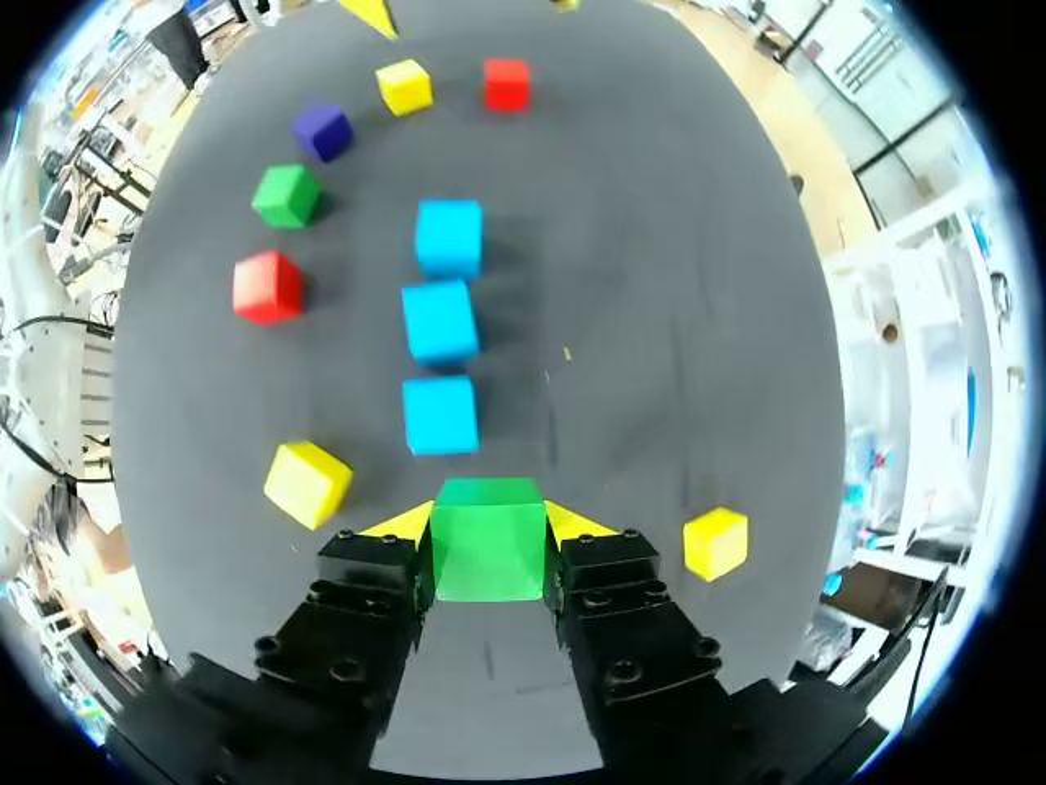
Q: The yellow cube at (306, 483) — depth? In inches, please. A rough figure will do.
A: approx. 5 in
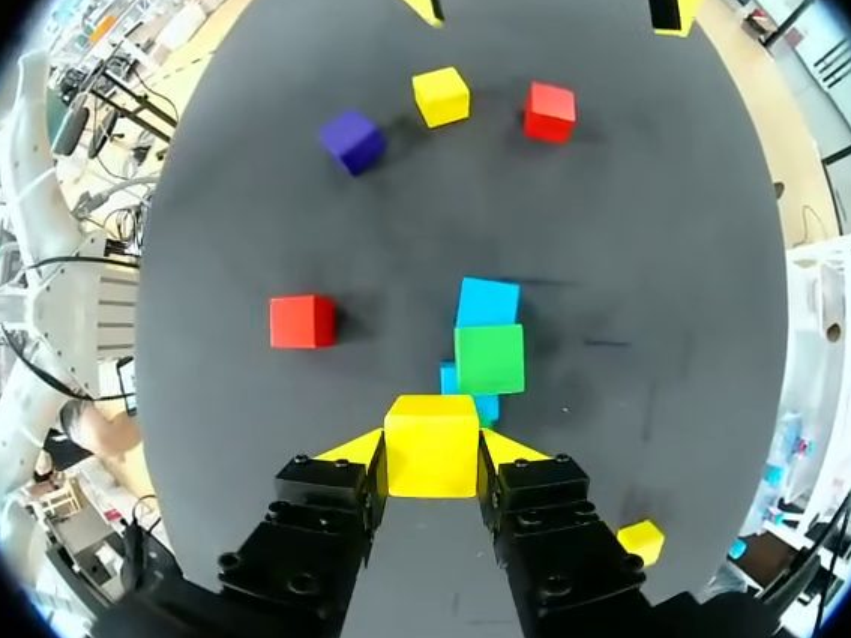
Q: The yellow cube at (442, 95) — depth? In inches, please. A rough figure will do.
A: approx. 7 in
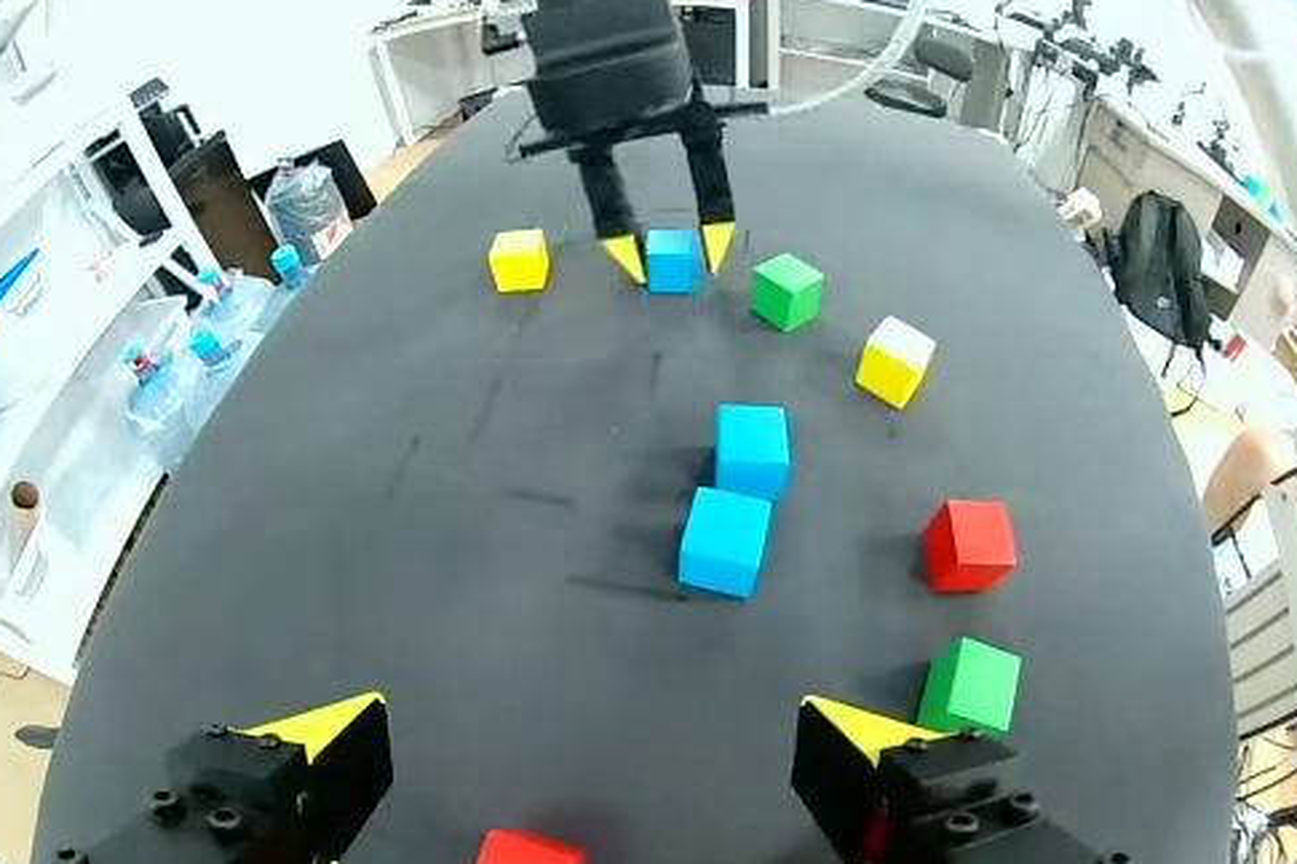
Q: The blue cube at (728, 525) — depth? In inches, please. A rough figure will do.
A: approx. 8 in
